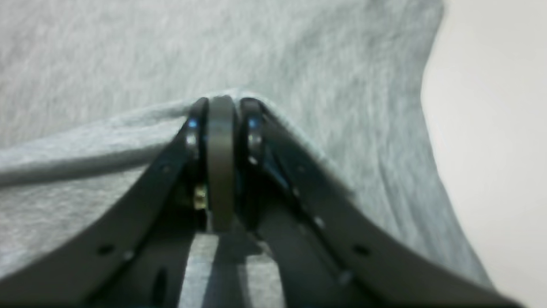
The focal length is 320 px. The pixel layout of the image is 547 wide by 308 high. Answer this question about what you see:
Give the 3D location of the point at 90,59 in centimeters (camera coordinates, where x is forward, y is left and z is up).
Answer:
(19.8, 12.1, 6.2)

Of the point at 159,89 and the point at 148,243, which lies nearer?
the point at 148,243

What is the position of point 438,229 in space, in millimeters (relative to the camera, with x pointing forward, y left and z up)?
(157, -78, -35)

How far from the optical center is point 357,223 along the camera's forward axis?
68 millimetres

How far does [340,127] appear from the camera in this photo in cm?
17.1

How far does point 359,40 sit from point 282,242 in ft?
0.457

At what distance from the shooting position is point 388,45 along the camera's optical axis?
0.593 ft

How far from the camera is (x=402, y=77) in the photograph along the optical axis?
0.583 ft

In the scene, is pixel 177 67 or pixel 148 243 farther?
pixel 177 67

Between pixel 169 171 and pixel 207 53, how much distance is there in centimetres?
12.8

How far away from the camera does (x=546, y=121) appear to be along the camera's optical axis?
16.8 centimetres

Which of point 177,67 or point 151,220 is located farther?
point 177,67

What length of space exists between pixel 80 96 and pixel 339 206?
18.9 centimetres

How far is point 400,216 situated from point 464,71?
9.0cm

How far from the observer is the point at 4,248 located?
0.506ft

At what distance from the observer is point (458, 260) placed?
5.97 inches

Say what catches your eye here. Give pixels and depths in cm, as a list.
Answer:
- T-shirt [114, 17]: 20.5 cm

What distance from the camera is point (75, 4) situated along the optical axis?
211 mm
